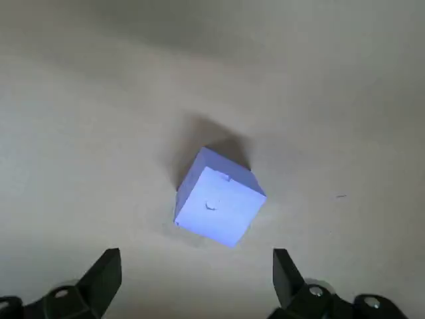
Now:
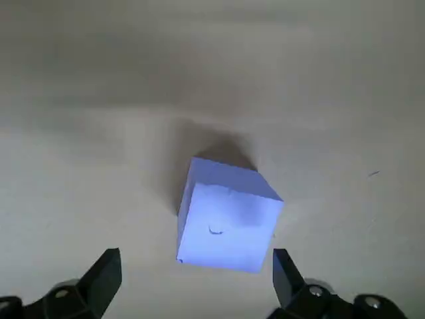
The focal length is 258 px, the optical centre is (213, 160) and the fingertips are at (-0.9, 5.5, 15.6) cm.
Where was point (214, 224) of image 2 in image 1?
[210, 201]
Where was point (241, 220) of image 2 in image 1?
[232, 203]
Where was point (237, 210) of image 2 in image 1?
[231, 194]
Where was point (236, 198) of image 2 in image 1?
[232, 185]
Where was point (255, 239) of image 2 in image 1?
[238, 220]
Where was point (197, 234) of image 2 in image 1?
[196, 206]
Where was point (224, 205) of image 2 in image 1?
[221, 188]
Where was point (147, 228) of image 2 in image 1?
[150, 196]
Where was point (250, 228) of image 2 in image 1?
[236, 211]
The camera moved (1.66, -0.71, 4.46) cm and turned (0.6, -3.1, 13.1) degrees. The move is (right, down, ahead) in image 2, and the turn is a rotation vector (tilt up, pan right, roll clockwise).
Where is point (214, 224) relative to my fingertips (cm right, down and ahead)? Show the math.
Same point in image 1: (210, 201)
Lens distortion: small
With the camera's turn undone = (210, 201) rotated by (-0.6, 3.1, -13.1) degrees = (234, 202)
Parallax in y = 202 - 224 = -22 px
Pixels from centre = 202 - 160 = 42 px
Depth = (focal length * move down - pixels from centre * move ahead) / parallax = (258 * (-0.71) - 42 * 4.46) / (-22) = (-183.18 - 187.32) / (-22) = -370.5 / (-22) = 16.8 cm
Right of the camera = (x - centre x) * depth / focal length = (214 - 213) * 16.8 / 258 = 0.1 cm
Down from the camera = (y - centre y) * depth / focal length = (224 - 160) * 16.8 / 258 = 4.2 cm
From the fingertips = (right, down, depth) - fingertips = (0.1, 4.2, 16.8) - (-0.9, 5.5, 15.6) = (1.0, -1.3, 1.2) cm
Between the fingers? maybe
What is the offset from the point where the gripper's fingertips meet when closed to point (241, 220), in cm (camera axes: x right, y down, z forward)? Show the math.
Same point in image 1: (232, 203)
Lens distortion: small
With the camera's turn undone = (232, 203) rotated by (-0.6, 3.1, -13.1) degrees = (256, 199)
Parallax in y = 199 - 220 = -21 px
Pixels from centre = 199 - 160 = 39 px
Depth = (focal length * move down - pixels from centre * move ahead) / parallax = (258 * (-0.71) - 39 * 4.46) / (-21) = (-183.18 - 173.94) / (-21) = -357.12 / (-21) = 17.0 cm
Right of the camera = (x - centre x) * depth / focal length = (241 - 213) * 17.0 / 258 = 1.8 cm
Down from the camera = (y - centre y) * depth / focal length = (220 - 160) * 17.0 / 258 = 4.0 cm
From the fingertips = (right, down, depth) - fingertips = (1.8, 4.0, 17.0) - (-0.9, 5.5, 15.6) = (2.7, -1.5, 1.4) cm
Between the fingers? no
